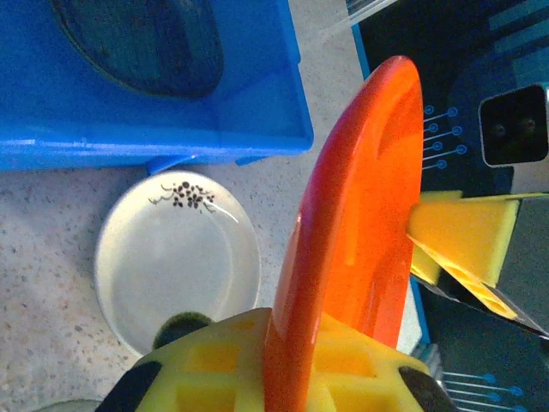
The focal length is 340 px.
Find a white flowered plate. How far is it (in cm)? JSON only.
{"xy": [177, 252], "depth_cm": 27.4}
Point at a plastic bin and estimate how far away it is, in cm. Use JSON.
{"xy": [60, 124], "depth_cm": 13.1}
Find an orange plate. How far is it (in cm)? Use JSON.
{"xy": [341, 205], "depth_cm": 5.8}
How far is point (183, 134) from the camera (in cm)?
17.7
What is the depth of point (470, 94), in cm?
61.1
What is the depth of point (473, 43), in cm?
59.8
